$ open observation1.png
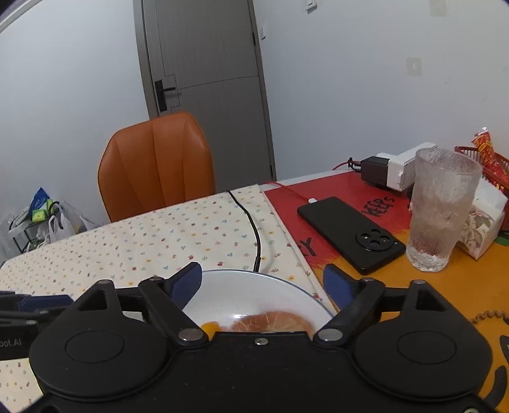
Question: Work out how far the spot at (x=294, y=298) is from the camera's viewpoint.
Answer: 18.2 centimetres.

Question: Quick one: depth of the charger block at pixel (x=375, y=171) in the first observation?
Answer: 38.9 centimetres.

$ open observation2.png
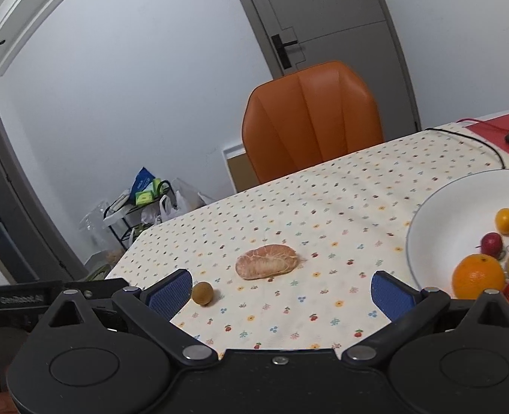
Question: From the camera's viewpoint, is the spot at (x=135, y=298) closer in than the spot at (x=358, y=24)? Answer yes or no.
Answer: Yes.

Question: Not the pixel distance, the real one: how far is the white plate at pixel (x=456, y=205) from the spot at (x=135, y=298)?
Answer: 27.9 centimetres.

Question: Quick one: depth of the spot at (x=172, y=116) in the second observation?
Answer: 186.9 centimetres.

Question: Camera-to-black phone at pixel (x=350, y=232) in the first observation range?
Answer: 29.4 centimetres.

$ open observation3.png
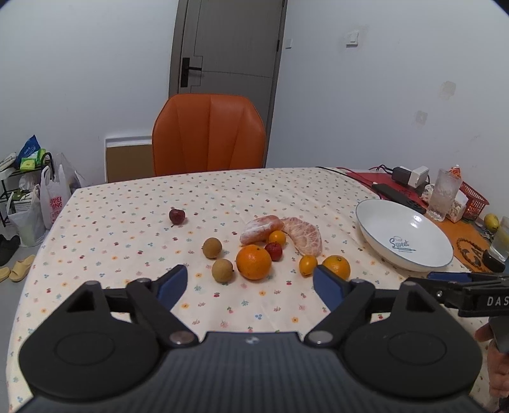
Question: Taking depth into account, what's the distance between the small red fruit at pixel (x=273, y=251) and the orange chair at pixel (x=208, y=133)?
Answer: 82.2 centimetres.

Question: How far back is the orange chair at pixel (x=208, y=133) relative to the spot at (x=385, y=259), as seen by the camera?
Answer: 66.4 centimetres.

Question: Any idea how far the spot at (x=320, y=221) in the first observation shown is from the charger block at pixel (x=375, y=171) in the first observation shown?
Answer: 16.4 centimetres.

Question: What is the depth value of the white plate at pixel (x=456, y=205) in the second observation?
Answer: 22.5 centimetres.

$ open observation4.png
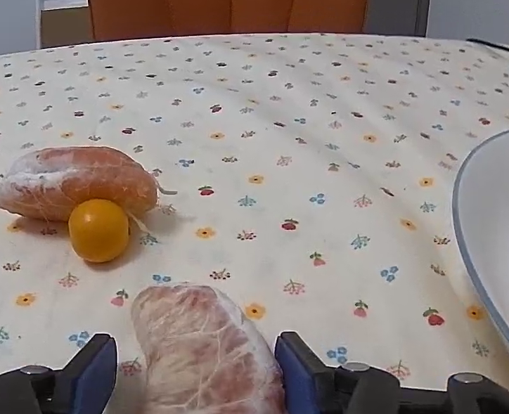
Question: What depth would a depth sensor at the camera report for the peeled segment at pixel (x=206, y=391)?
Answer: 11.8 centimetres.

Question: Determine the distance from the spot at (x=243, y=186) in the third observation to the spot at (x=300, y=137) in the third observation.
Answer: 128.9 centimetres.

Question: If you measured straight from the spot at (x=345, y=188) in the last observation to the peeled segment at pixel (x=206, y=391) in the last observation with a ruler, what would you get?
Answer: 14.5 centimetres.

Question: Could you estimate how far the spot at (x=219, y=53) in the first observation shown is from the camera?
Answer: 144.9 centimetres.

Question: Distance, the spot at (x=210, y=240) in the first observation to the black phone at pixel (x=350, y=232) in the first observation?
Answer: 19.4 centimetres.

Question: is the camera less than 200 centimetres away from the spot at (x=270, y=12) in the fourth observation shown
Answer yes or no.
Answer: Yes.

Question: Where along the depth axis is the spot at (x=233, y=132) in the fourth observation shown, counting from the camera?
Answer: 29.8 centimetres.

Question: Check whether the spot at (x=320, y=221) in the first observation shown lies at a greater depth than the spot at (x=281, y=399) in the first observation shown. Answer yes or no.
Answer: Yes.

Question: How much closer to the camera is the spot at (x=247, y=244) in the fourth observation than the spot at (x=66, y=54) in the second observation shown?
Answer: 143.1 centimetres.

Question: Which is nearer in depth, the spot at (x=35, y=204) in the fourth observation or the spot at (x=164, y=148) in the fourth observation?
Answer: The spot at (x=35, y=204) in the fourth observation.

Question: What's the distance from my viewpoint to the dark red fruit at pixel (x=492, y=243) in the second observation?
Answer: 16.7 centimetres.

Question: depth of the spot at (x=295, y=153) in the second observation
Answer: 99.4 centimetres.

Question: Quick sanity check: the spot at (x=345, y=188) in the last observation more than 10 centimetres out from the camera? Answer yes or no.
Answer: Yes.

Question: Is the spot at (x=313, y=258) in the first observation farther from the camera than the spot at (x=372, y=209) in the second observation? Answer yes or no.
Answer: No.

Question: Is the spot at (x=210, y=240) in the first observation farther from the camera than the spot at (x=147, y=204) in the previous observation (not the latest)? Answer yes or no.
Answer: No.

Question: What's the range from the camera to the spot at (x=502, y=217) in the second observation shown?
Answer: 18.1 centimetres.

